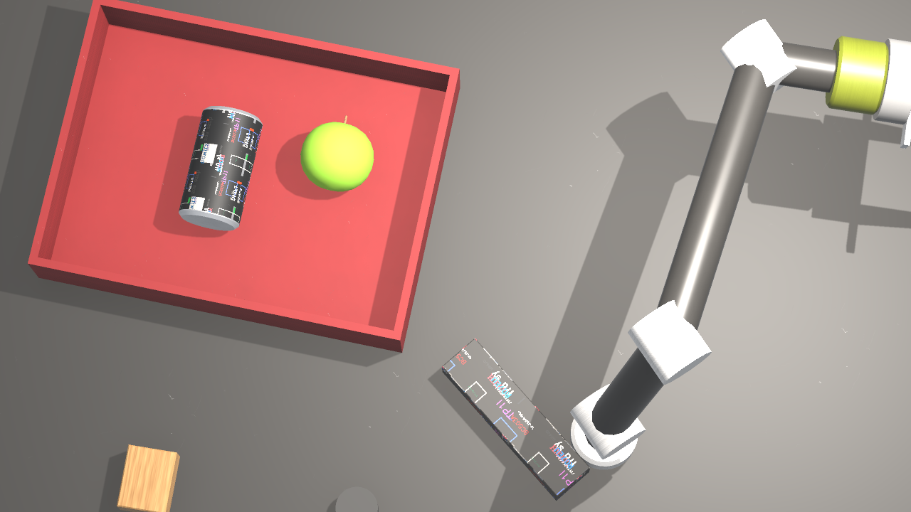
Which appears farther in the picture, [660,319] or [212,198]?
[212,198]

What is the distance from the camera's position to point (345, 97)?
3024mm

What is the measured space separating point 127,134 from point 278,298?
0.247m

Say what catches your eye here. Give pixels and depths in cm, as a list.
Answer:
- box (515, 419): 291.4 cm
- can (220, 168): 294.1 cm

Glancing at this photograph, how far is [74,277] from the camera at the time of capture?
294.0 centimetres

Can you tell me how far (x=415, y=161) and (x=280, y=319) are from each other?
9.30 inches

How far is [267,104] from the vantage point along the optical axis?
9.917 feet

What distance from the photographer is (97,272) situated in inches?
114.66

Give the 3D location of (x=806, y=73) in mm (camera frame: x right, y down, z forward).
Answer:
(335, -174, 2650)

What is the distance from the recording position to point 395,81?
302.5 cm

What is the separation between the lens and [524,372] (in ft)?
9.716

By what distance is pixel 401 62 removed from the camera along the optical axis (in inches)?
116.40

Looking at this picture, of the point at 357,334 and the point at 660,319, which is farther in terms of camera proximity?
the point at 357,334

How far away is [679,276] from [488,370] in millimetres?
412

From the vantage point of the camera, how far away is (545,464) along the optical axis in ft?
9.527

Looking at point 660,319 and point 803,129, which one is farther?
point 803,129

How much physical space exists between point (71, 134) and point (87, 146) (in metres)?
0.055

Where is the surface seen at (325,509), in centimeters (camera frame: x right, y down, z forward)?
(-13.7, 26.8, 293.3)
